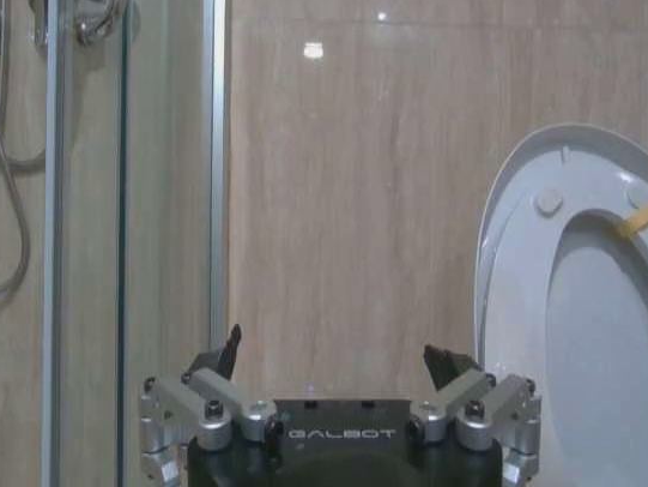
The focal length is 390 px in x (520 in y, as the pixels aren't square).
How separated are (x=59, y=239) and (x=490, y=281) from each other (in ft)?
1.603

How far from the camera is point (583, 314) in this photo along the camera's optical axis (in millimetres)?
571

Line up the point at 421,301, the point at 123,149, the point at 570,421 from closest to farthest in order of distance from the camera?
1. the point at 123,149
2. the point at 570,421
3. the point at 421,301

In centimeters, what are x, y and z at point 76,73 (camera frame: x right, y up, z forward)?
(-24.4, 12.5, 37.1)

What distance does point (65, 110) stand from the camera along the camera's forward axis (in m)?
0.357

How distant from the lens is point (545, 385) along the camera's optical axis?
47.7 cm

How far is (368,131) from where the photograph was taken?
31.76 inches

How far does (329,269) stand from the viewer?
77.8 centimetres

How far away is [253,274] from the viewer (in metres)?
0.768

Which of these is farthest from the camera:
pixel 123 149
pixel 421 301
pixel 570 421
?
pixel 421 301

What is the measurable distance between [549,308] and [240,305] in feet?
1.739

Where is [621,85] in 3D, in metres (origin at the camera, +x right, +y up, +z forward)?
(0.622, 0.248, 0.814)

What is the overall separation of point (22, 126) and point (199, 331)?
0.496 meters

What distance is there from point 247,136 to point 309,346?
0.343m

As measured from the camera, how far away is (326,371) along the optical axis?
75.9 cm

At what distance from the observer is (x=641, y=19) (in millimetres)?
821

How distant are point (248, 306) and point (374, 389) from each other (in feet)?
0.899

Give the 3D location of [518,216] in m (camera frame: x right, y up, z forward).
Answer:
(0.276, 0.029, 0.558)

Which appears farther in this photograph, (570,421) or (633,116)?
(633,116)

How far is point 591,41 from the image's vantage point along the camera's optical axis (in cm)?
82.2

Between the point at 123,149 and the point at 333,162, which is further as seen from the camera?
the point at 333,162

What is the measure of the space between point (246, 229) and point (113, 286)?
401mm
